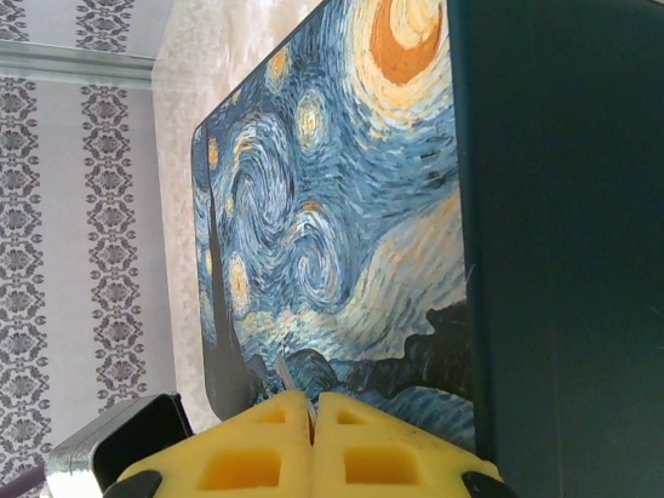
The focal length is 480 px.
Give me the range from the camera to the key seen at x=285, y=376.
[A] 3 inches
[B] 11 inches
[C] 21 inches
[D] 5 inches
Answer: [D]
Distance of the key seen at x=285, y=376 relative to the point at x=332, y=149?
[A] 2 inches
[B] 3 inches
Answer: [B]
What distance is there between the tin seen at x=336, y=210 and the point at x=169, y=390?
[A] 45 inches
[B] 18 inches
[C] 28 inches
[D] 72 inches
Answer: [C]
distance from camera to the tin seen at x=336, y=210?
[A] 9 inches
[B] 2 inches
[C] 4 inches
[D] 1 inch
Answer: [C]
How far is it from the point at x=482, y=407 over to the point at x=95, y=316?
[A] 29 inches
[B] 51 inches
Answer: [A]
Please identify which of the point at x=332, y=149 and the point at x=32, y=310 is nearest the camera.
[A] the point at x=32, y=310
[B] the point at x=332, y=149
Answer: [B]
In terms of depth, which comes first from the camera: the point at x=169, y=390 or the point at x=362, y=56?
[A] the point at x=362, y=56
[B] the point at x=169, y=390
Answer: [A]
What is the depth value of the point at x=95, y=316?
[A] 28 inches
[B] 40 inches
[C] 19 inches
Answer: [A]
